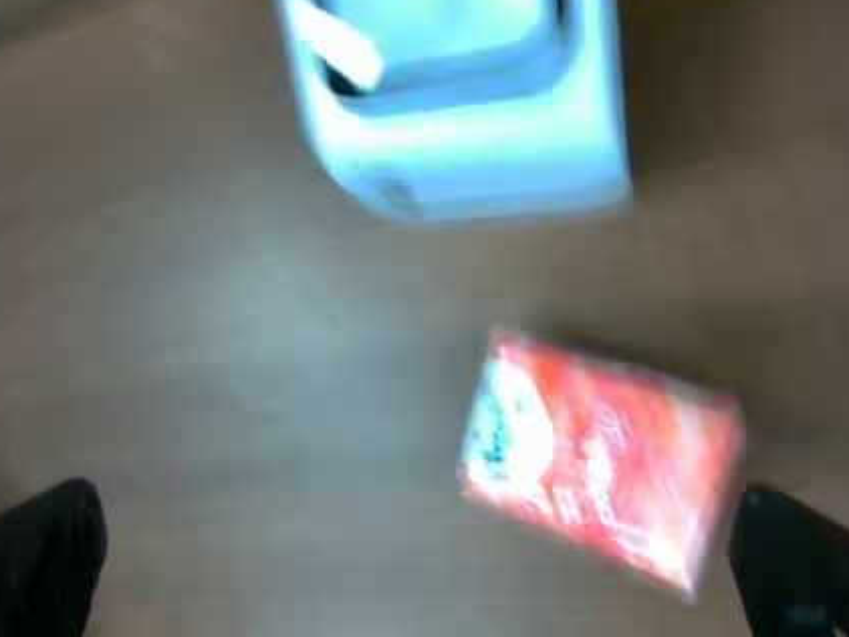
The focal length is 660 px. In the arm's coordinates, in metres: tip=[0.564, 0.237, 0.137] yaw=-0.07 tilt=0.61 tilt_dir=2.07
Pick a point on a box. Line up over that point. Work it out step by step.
Box: pixel (605, 456)
Going straight down, the gripper lands at: (549, 411)
Offset right in the image ≈ 0.017 m
Offset up in the image ≈ -0.012 m
Image right, in the arm's axes = (cos(yaw), sin(yaw)) = (cos(-0.07), sin(-0.07)) = (0.998, -0.070)
Image up, in the arm's axes = (-sin(yaw), cos(yaw)) = (0.070, 0.998)
Move = offset right * image right + offset up * image up = 0.017 * (0.998, -0.070) + (-0.012) * (0.070, 0.998) = (0.016, -0.013) m
Target = tip + move = (0.564, 0.237) + (0.016, -0.013) = (0.580, 0.224) m
Length of the move = sqrt(0.016^2 + (-0.013)^2) = 0.021 m
Lined up already (within 0.02 m)? 0.021 >= 0.02, so no
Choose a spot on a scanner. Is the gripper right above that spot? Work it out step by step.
Scanner: pixel (444, 71)
Going straight down, the gripper lands at: (549, 411)
Offset right in the image ≈ -0.022 m
Offset up in the image ≈ 0.098 m
Image right, in the arm's axes = (cos(yaw), sin(yaw)) = (cos(-0.07), sin(-0.07)) = (0.998, -0.070)
Image up, in the arm's axes = (-sin(yaw), cos(yaw)) = (0.070, 0.998)
Move = offset right * image right + offset up * image up = -0.022 * (0.998, -0.070) + 0.098 * (0.070, 0.998) = (-0.015, 0.099) m
Target = tip + move = (0.564, 0.237) + (-0.015, 0.099) = (0.549, 0.336) m
Length of the move = sqrt((-0.015)^2 + 0.099^2) = 0.100 m
Lined up (within 0.02 m)? 0.100 >= 0.02, so no
